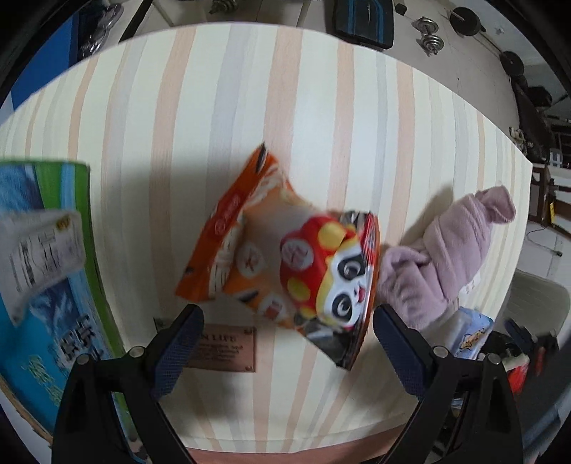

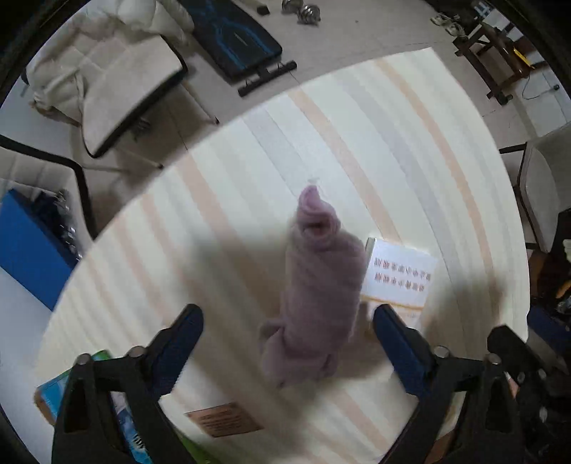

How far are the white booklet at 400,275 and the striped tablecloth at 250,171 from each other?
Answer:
10.6 cm
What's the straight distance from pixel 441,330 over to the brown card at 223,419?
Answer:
19.0 cm
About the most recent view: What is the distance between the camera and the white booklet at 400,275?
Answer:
11.7 cm
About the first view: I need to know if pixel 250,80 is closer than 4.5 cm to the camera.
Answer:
no
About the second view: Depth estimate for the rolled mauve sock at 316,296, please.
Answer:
8.6 cm
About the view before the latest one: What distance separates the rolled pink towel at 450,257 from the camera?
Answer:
10.0 cm
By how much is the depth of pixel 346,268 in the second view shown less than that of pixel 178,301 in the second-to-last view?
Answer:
3.5 cm
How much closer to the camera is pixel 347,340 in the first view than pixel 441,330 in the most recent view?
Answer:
3.5 cm
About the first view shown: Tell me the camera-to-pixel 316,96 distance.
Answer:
9.6 cm
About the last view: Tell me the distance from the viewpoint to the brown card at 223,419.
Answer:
13.8 cm
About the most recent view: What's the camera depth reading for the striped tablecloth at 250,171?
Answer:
11.8 cm
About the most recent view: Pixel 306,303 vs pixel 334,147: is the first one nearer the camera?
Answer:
yes
